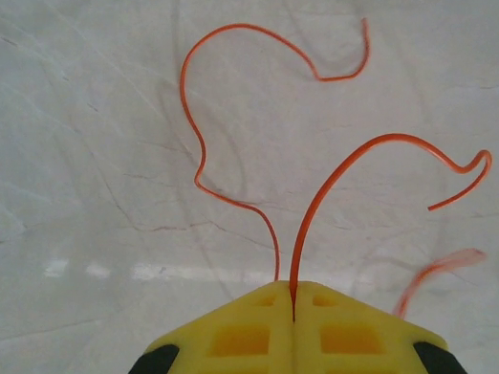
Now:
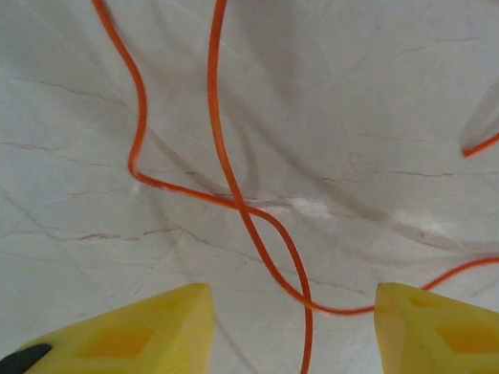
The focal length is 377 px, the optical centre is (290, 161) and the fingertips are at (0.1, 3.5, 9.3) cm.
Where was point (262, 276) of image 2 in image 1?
[252, 249]
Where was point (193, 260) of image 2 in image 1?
[215, 241]
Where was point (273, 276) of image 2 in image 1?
[260, 250]
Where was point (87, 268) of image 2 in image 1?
[153, 249]
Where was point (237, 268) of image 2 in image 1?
[239, 244]
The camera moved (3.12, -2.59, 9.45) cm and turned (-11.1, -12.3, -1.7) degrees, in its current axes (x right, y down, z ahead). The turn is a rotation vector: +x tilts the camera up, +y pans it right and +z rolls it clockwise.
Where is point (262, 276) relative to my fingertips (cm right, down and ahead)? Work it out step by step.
Same point in image 1: (252, 249)
Lens distortion: small
Corrected for the turn = (252, 249) rotated by (11.1, 12.3, 1.7) degrees = (332, 174)
Disparity in y = 174 - 276 = -102 px
Pixels from centre = 174 - 161 = 13 px
Depth = (focal length * move down - pixels from centre * move ahead) / disparity = (377 * (-2.59) - 13 * 9.45) / (-102) = (-976.43 - 122.85) / (-102) = -1099.28 / (-102) = 10.8 cm
Right of the camera = (x - centre x) * depth / focal length = (262 - 290) * 10.8 / 377 = -0.8 cm
Down from the camera = (y - centre y) * depth / focal length = (276 - 161) * 10.8 / 377 = 3.3 cm
From the fingertips = (right, down, depth) - fingertips = (-0.8, 3.3, 10.8) - (0.1, 3.5, 9.3) = (-0.9, -0.2, 1.5) cm
Between the fingers? maybe
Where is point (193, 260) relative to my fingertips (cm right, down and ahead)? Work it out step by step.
Same point in image 1: (215, 241)
Lens distortion: small
Corrected for the turn = (215, 241) rotated by (11.1, 12.3, 1.7) degrees = (297, 165)
Disparity in x = 297 - 193 = 104 px
Pixels from centre = 297 - 290 = 7 px
Depth = (focal length * move right - pixels from centre * move ahead) / disparity = (377 * 3.12 - 7 * 9.45) / 104 = (1176.24 - 66.15) / 104 = 1110.09 / 104 = 10.7 cm
Right of the camera = (x - centre x) * depth / focal length = (193 - 290) * 10.7 / 377 = -2.8 cm
Down from the camera = (y - centre y) * depth / focal length = (260 - 161) * 10.7 / 377 = 2.8 cm
From the fingertips = (right, down, depth) - fingertips = (-2.8, 2.8, 10.7) - (0.1, 3.5, 9.3) = (-2.9, -0.7, 1.4) cm
Between the fingers? no
